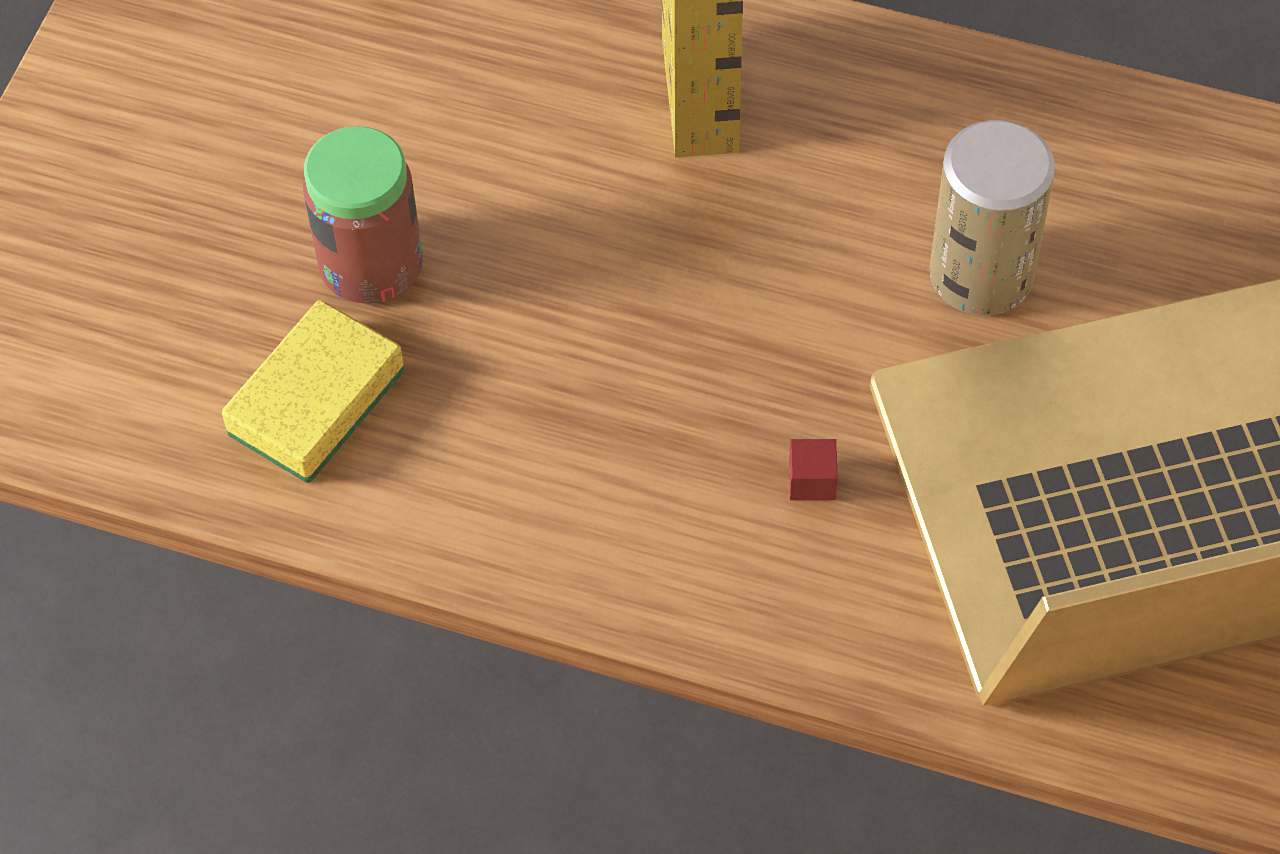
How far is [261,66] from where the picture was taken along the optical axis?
6.143 feet

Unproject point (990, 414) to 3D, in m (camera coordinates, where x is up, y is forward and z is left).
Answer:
(0.008, 1.713, -0.213)

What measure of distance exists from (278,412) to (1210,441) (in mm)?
563

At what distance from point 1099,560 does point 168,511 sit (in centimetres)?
55.7

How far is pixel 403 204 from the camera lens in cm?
170.6

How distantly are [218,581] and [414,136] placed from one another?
2.433ft

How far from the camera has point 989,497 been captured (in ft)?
5.518

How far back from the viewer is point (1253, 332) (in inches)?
68.51

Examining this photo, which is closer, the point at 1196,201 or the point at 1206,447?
the point at 1206,447

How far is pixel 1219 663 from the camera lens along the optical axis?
163.8 cm

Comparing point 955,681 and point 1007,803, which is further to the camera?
point 1007,803

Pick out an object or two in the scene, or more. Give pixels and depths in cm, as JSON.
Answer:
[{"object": "jar", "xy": [362, 214], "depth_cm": 169.0}, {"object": "sponge", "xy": [313, 391], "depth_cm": 170.9}]

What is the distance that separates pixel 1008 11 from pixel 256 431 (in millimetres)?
1307

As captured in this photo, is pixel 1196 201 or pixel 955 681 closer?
pixel 955 681

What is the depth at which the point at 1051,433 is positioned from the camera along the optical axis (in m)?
1.705

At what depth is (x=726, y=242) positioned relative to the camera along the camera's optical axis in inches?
70.65

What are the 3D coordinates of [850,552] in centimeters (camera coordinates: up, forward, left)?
(-7.5, 167.9, -12.5)

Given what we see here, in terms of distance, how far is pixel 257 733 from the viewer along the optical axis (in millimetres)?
2394
